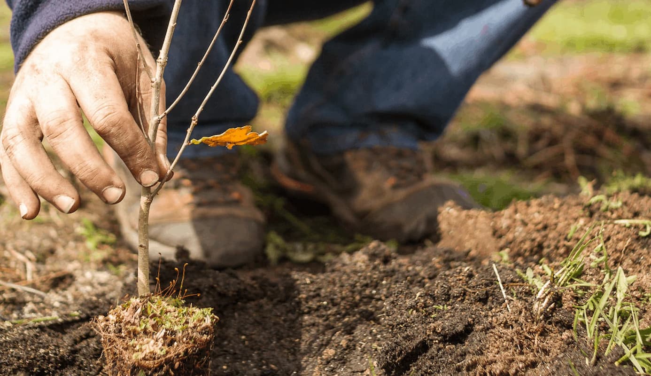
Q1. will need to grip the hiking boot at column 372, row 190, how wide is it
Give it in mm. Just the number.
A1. 113

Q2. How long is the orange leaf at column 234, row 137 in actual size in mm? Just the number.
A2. 54

